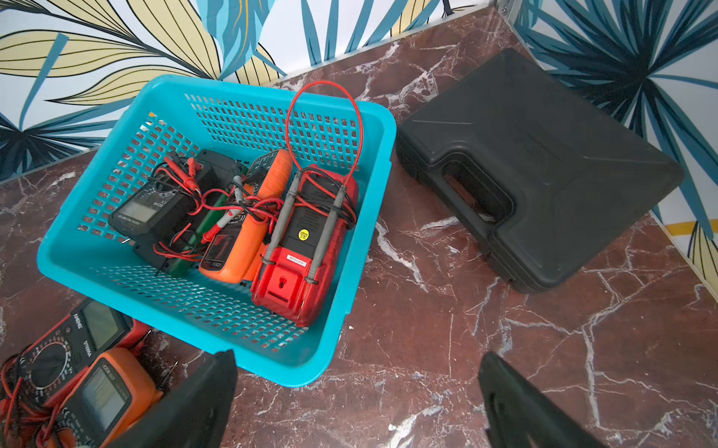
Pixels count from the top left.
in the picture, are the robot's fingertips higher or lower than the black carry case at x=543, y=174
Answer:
lower
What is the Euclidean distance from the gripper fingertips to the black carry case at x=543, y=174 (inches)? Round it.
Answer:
11
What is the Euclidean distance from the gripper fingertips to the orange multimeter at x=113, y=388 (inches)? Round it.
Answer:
14
